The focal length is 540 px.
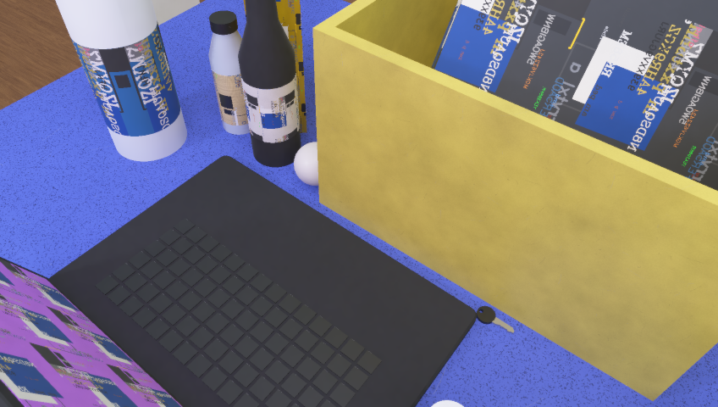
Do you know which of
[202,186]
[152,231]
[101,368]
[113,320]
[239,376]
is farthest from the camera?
[202,186]

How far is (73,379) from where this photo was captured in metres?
0.324

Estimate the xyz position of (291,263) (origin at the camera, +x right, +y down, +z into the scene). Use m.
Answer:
(-0.068, 0.061, 0.546)

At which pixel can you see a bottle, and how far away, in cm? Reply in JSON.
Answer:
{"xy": [228, 71], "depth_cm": 62.2}

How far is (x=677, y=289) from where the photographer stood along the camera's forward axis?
0.386 m

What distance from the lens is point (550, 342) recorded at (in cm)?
50.9

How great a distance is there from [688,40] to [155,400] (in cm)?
53.6

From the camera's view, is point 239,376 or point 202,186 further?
point 202,186

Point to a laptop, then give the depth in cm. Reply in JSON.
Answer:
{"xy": [225, 311], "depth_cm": 50.6}

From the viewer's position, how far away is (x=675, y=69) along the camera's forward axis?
484mm

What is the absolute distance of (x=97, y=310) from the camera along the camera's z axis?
19.82 inches

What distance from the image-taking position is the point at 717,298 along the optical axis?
0.370m

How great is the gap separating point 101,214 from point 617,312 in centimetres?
52.7

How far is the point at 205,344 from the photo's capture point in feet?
1.584

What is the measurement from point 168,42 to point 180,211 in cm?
36.7

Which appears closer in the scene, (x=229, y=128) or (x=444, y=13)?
(x=444, y=13)

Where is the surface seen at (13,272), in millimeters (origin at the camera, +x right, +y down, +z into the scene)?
(-291, 58, 454)

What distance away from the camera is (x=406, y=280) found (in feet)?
1.760

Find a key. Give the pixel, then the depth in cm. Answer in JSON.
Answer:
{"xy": [491, 318], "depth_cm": 52.0}

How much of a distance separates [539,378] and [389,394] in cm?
13.9
